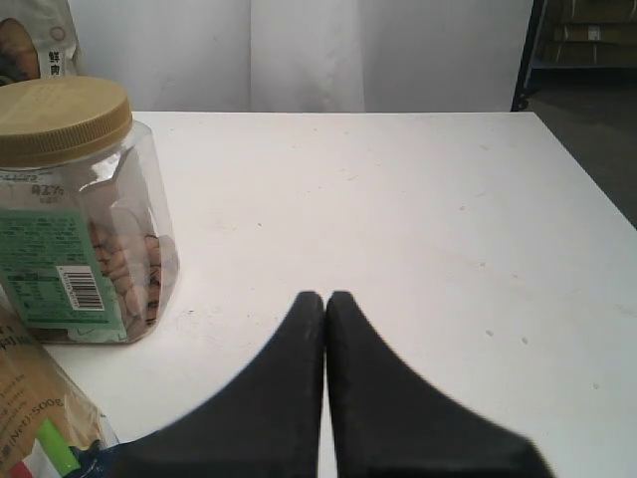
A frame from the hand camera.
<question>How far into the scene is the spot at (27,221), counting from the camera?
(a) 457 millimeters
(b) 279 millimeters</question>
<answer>b</answer>
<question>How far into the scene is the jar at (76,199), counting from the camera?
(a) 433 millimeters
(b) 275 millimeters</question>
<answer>b</answer>
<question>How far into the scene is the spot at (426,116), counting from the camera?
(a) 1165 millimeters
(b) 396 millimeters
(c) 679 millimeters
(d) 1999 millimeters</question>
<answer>c</answer>
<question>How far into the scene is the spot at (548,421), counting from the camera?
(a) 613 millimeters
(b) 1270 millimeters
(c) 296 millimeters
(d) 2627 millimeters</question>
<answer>c</answer>
